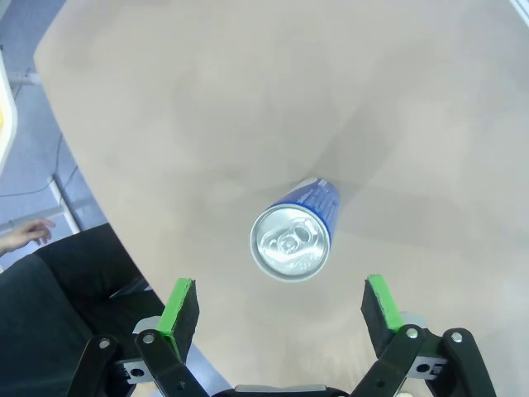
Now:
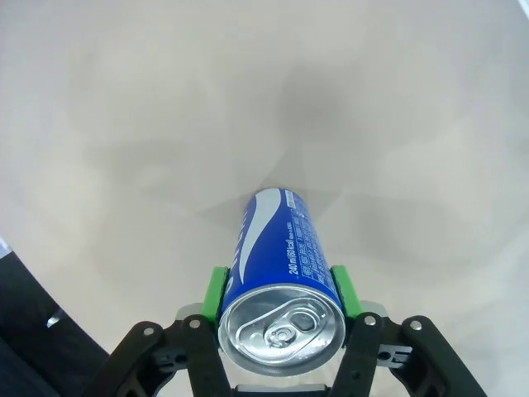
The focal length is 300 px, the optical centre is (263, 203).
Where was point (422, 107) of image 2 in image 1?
[431, 121]
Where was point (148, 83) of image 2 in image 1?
[230, 96]
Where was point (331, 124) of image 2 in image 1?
[359, 132]
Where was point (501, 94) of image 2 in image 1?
[504, 111]
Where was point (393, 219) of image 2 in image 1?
[407, 210]
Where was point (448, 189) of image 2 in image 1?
[455, 190]
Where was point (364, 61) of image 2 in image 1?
[385, 86]
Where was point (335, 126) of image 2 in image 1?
[362, 133]
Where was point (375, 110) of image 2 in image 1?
[392, 123]
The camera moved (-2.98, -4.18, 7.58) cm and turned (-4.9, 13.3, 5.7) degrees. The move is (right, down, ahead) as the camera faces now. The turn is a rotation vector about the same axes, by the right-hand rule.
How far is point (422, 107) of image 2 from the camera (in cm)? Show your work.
In image 1: (431, 121)
Lens distortion: too large to triangulate
Depth ≈ 19.9 cm
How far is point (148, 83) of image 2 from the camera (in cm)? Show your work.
In image 1: (230, 96)
Lens distortion: too large to triangulate
Depth ≈ 20.2 cm
